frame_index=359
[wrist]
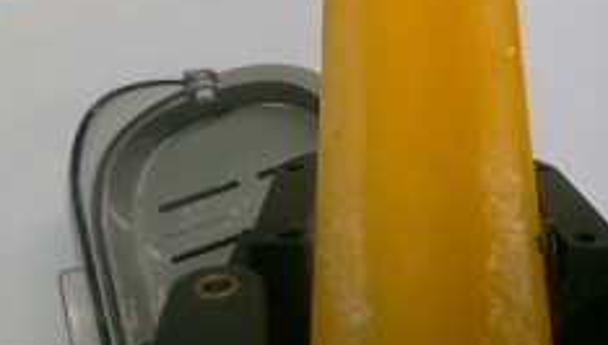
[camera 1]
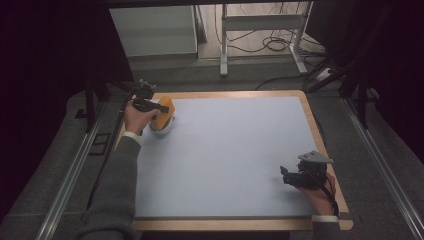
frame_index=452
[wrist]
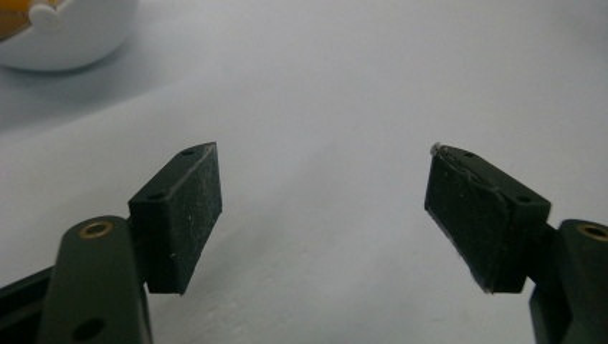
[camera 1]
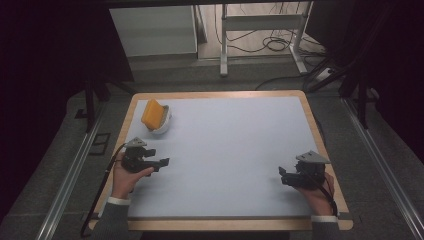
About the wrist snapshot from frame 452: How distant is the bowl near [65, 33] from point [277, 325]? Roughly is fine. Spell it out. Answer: six inches
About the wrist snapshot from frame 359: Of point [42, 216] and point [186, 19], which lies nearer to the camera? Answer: point [42, 216]
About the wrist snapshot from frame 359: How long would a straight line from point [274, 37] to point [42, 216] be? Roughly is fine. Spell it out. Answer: four inches
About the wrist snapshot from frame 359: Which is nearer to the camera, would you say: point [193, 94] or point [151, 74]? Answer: point [193, 94]
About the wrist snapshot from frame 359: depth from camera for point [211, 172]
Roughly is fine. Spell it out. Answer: seven inches
